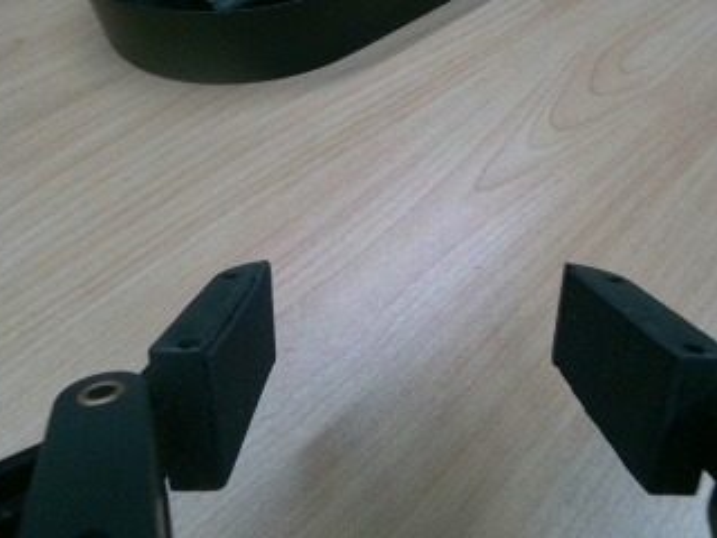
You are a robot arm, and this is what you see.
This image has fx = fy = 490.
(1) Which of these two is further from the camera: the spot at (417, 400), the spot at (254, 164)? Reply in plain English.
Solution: Given the spot at (417, 400) and the spot at (254, 164), the farther one from the lens is the spot at (254, 164).
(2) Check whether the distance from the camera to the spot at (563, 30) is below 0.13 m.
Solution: no
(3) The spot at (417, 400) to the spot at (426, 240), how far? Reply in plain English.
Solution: Between the spot at (417, 400) and the spot at (426, 240), the distance is 0.05 m.
